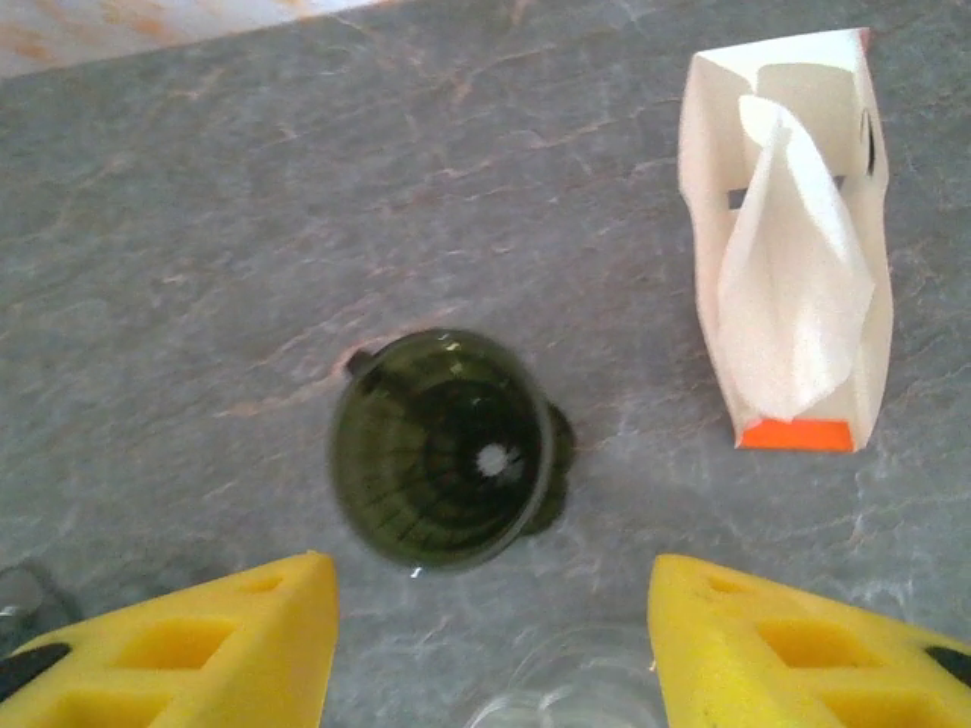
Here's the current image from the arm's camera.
<question>Compared with the jaws, is the green dripper on the left or the right?</question>
<answer>That's left.</answer>
<question>how far do the fingers have to go forward to get to the green dripper</question>
<answer>Around 202 millimetres forward.</answer>
